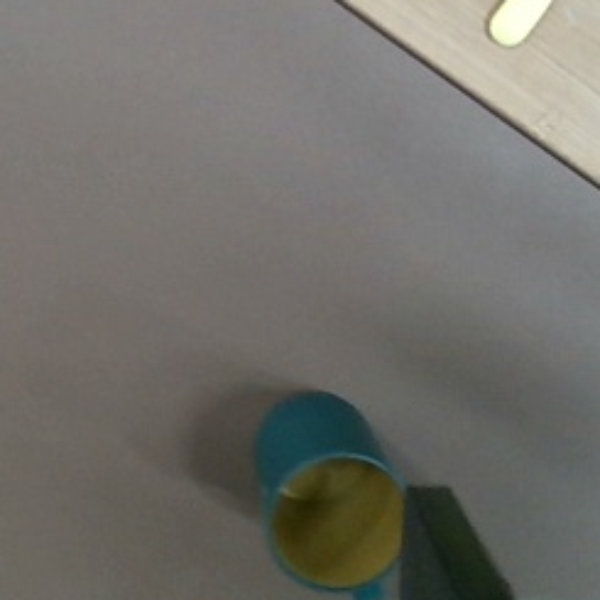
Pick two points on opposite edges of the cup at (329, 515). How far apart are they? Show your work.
True span ≈ 11.3 cm
Edges: (329, 395), (329, 591)
Span in the image = 591 − 395 = 196 px
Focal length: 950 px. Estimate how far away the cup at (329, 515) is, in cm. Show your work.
Distance from the camera = focal length × true span / span in the image = 950 × 11.3 / 196 = 54.8 cm
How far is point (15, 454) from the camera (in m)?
0.61
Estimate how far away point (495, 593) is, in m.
0.12
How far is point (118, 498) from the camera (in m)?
0.61
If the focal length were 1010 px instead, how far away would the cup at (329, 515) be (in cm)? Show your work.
Distance from the camera = focal length × true span / span in the image = 1010 × 11.3 / 196 = 58.2 cm
